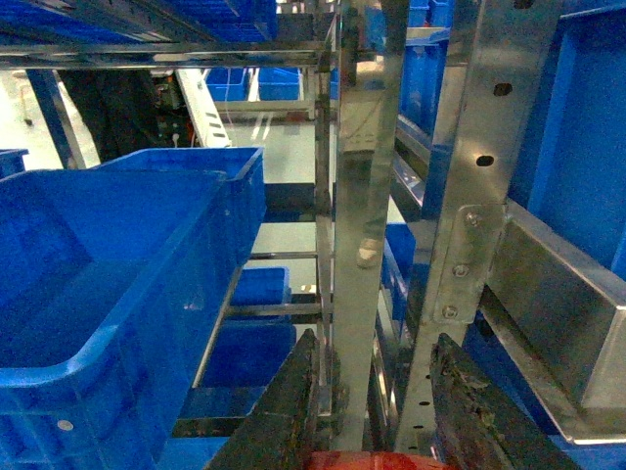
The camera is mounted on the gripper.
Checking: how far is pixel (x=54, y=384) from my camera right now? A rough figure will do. 23 centimetres
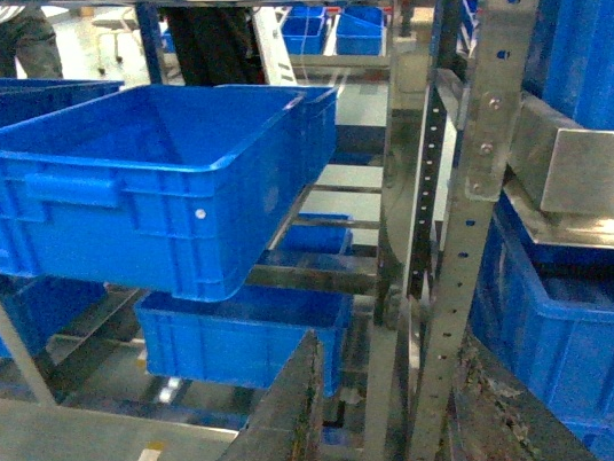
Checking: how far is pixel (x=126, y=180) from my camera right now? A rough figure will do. 47 centimetres
